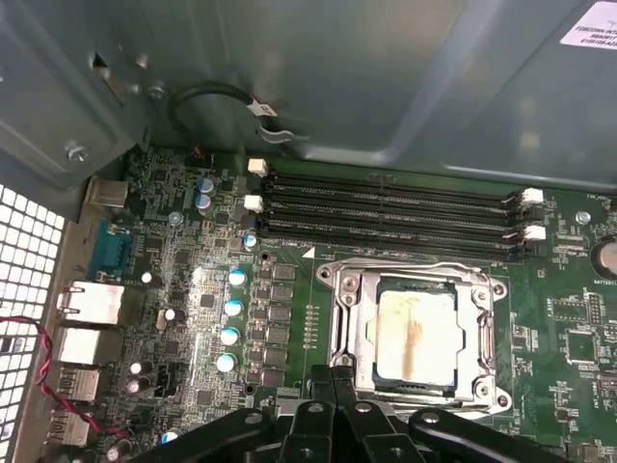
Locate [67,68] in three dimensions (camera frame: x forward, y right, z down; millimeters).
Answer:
(115, -73, -51)

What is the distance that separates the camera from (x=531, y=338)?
200 millimetres

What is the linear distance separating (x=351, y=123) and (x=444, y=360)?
12.4 cm

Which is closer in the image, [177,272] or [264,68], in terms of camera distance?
[264,68]

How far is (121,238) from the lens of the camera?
0.647ft

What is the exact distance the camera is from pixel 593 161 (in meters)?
0.194

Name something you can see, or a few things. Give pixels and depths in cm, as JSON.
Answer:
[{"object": "silvery cpu cover", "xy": [346, 319], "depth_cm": 19.2}]

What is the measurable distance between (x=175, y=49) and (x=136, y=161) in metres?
0.086

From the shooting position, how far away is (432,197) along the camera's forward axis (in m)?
0.214

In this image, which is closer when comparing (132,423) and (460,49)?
(460,49)

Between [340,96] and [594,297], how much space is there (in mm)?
177

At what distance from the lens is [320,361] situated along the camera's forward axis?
0.626 feet

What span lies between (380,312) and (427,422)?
87 mm

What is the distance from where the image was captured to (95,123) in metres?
0.137

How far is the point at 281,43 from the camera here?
137mm

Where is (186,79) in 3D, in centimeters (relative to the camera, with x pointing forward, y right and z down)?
(15.8, -5.0, -6.5)

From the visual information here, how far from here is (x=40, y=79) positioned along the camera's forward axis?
0.110 m

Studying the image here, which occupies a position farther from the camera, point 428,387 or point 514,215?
point 514,215
